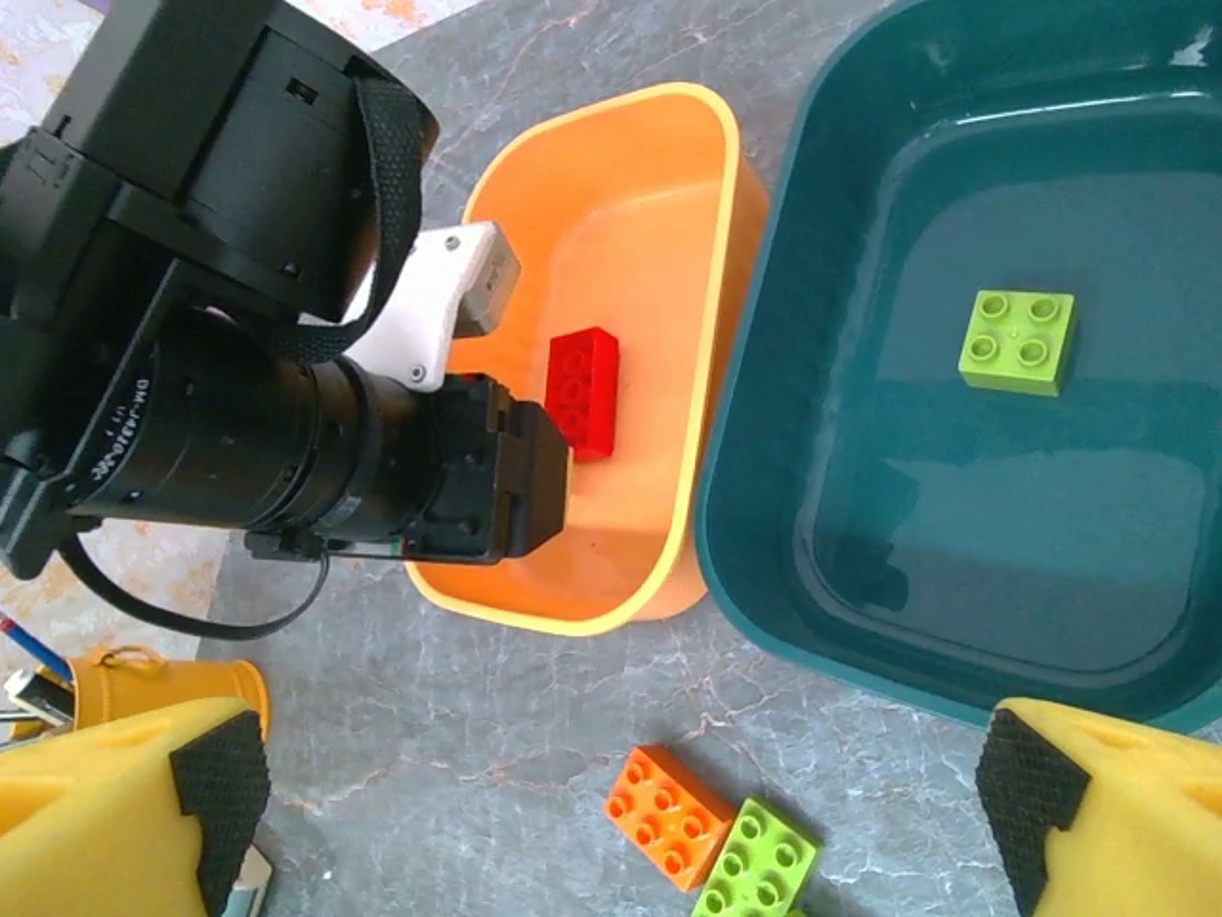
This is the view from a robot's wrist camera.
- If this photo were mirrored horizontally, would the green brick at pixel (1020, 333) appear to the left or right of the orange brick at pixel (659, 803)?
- left
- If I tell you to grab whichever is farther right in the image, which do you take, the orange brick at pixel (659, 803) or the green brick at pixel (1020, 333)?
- the green brick
